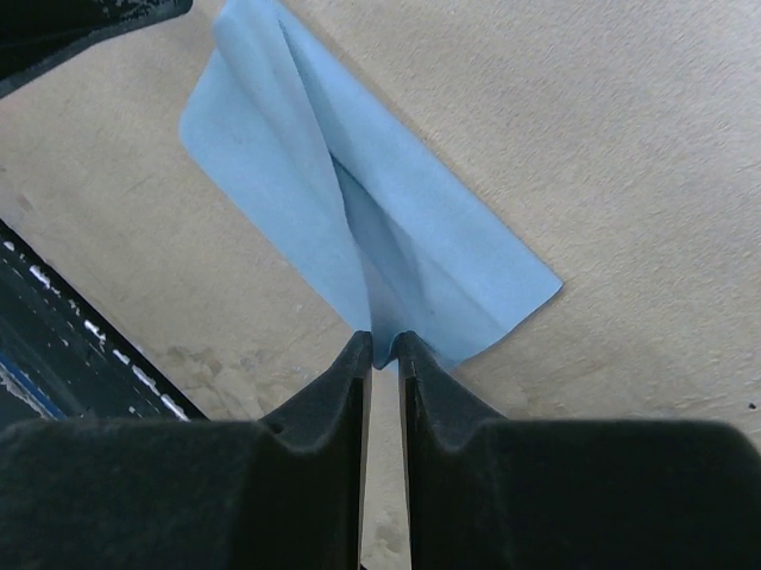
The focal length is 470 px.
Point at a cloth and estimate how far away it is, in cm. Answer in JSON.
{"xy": [346, 202], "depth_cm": 15.7}
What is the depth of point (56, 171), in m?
0.203
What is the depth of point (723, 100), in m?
0.117
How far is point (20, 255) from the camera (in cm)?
22.1
